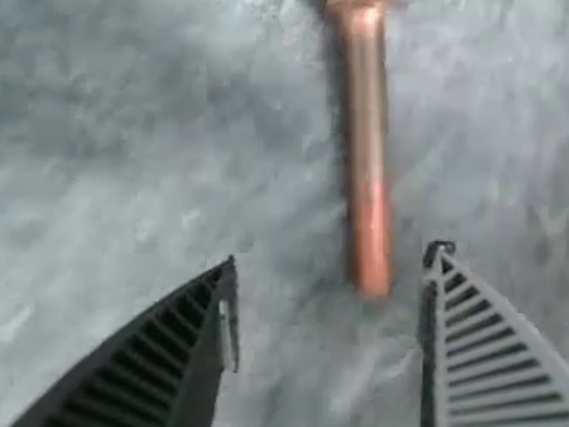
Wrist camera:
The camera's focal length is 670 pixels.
(1) Tell me how far into the scene the grey tabletop at <24, 47> sits, measured from the camera. Use cm. Answer in JSON.
Solution: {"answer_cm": 15.1}
(2) Hey, which is nearer the camera, point <506, 343> or point <298, 391>? Answer in JSON.
Solution: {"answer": "point <506, 343>"}
(3) What's the camera depth reading for point <93, 15> (cm)? Answer in JSON.
Solution: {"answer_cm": 15.4}
(4) Taking depth into account, what's the distance between the grey tabletop at <24, 47> and point <181, 89> (cm)? Answer in JSON.
Solution: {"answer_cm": 3.6}
(5) Judging from the image, how far is point <405, 402> from point <298, 391> (cm)? Answer in JSON.
Solution: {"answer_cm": 2.9}
(6) Find the depth of point <532, 285>. Use cm. Answer in JSON.
Solution: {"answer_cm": 18.9}
